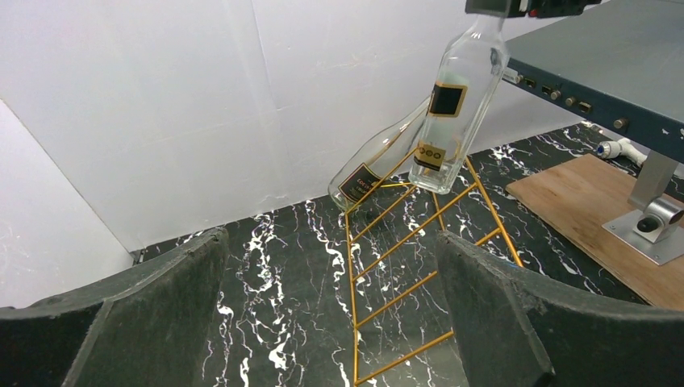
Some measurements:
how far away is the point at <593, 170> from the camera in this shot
About 72.9 cm
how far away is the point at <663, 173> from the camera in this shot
About 52.1 cm
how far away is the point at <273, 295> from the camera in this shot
About 62.3 cm
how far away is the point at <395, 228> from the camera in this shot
About 70.2 cm
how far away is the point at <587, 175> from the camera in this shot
About 72.0 cm
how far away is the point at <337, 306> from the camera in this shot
About 58.6 cm
